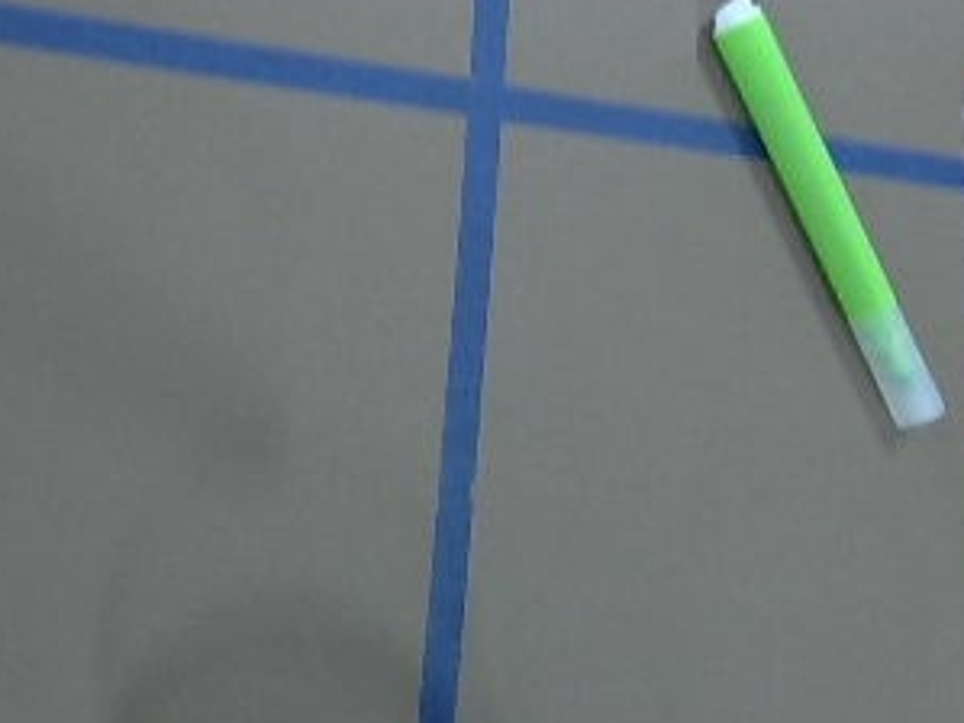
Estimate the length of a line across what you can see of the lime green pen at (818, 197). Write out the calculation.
Actual size ≈ 13.5 cm
Endpoints: (729, 5), (923, 424)
Apparent size = √((923 - 729)² + (424 - 5)²) = 462 px
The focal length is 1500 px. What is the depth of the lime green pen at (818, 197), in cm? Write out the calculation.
Distance from the camera = focal length · actual size / apparent size = 1500 · 13.5 / 462 = 43.8 cm
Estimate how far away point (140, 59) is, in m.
0.372
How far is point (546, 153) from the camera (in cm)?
41.2
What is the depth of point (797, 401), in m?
0.437
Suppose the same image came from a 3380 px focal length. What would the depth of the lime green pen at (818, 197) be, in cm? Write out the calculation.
Distance from the camera = focal length · actual size / apparent size = 3380 · 13.5 / 462 = 98.8 cm
